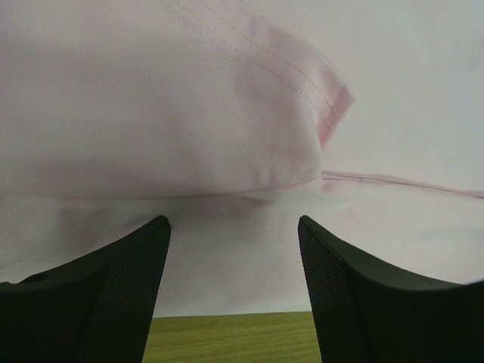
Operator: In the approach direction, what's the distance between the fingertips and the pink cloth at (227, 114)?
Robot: 41 mm
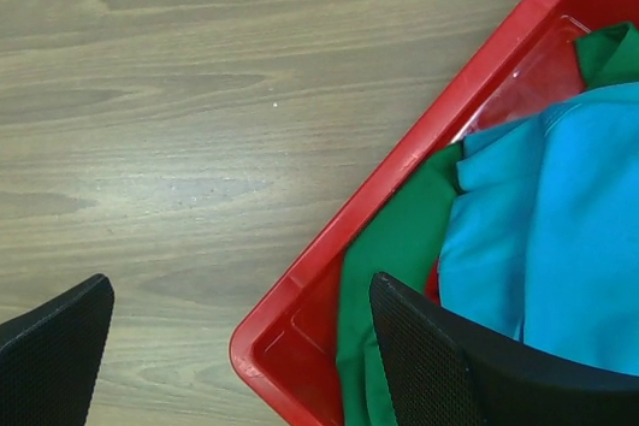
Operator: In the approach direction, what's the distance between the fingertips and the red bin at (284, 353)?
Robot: 41 mm
